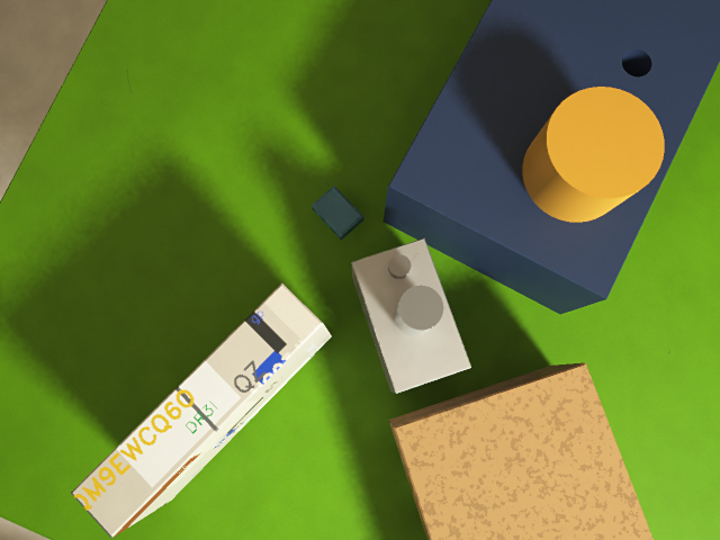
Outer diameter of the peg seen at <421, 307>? 2 centimeters
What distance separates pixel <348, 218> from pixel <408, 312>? 10 centimeters
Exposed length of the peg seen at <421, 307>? 4 centimeters
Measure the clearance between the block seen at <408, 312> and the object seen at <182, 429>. 2 centimeters
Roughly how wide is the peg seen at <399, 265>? 1 centimeter
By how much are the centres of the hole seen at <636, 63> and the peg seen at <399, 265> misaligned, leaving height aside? 15 centimeters
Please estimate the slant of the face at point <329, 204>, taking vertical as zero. 90°
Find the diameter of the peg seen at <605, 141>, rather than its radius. 5 centimeters
